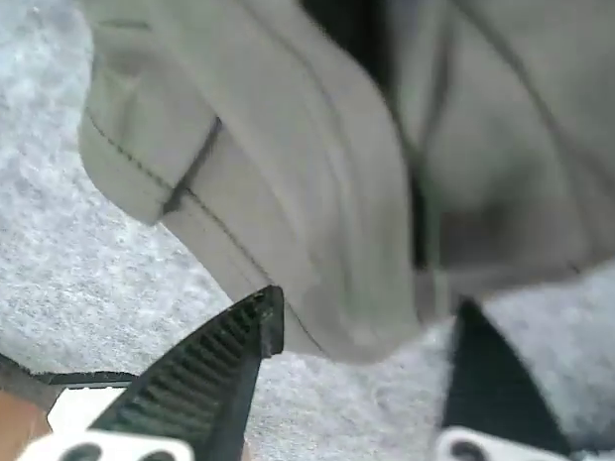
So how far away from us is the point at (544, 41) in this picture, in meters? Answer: 0.095
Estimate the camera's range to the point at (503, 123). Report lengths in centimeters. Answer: 10.5
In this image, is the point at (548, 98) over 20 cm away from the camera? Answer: No
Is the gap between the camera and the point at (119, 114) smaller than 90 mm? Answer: No
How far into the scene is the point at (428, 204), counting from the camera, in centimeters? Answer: 11.7
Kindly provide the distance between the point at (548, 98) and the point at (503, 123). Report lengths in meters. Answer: 0.011
